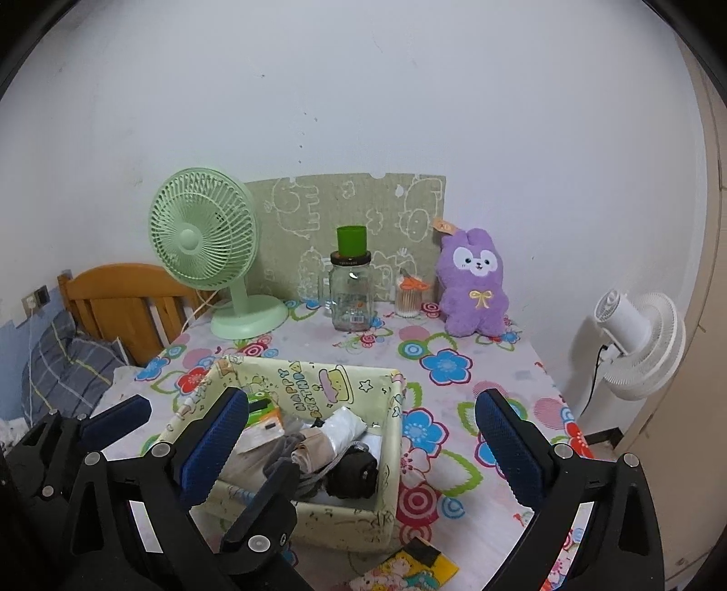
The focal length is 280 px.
**Is the pale yellow fabric storage box at 391,408 more in the foreground than the green lid at 351,241? Yes or no?**
yes

**which is deeper the point at 352,473 or the green desk fan at 213,255**
green desk fan

**dist the pale yellow fabric storage box at 391,408 to the green desk fan at 213,255? (in cm)**
34.7

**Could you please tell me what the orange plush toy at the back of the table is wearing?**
The plush is purple; it wears a yellow bow.

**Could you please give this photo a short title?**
Gripper over a floral-covered table

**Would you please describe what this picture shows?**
A black gripper is in front of a table with a flowery cover, which holds an open box of assorted items, a green fan, a glass jar and a purple plush toy, with a white fan off to the right.

**Is it the case that the purple plush bunny at 472,286 lies farther from the camera than the point at 345,428? Yes or no?**
yes

